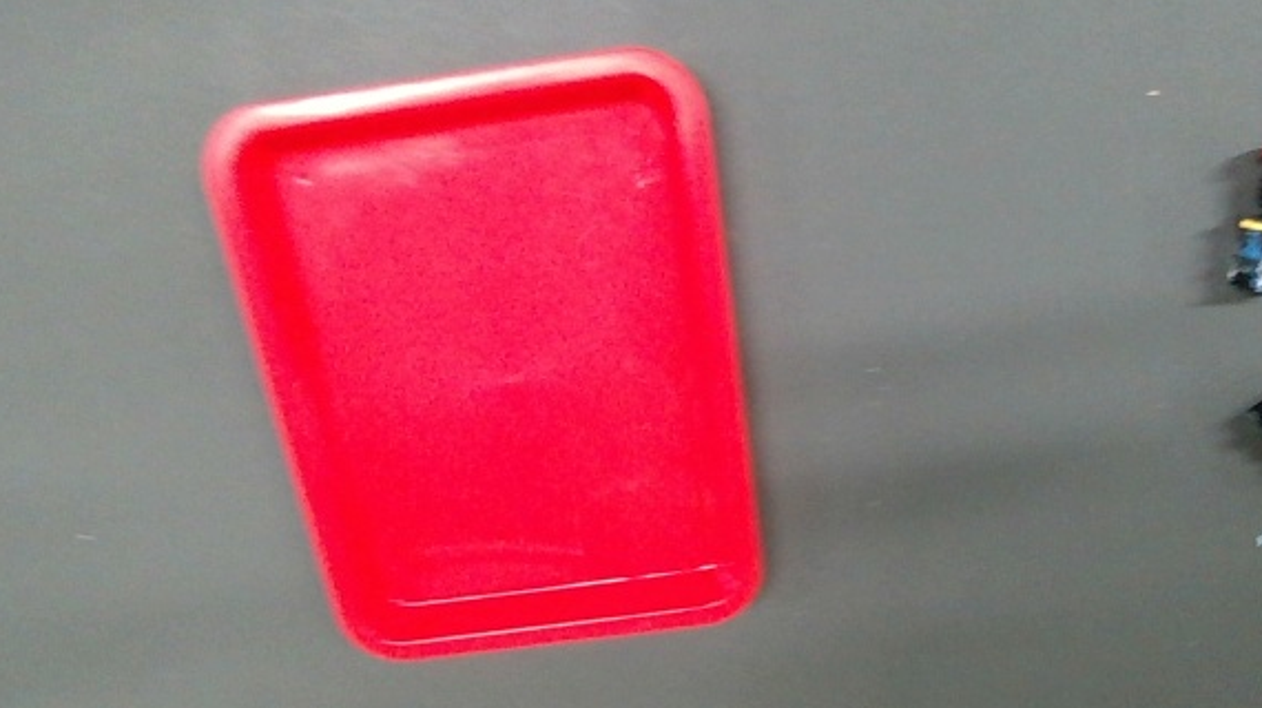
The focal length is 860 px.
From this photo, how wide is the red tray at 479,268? ~26.8 cm
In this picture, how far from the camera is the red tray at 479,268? ~49.1 cm
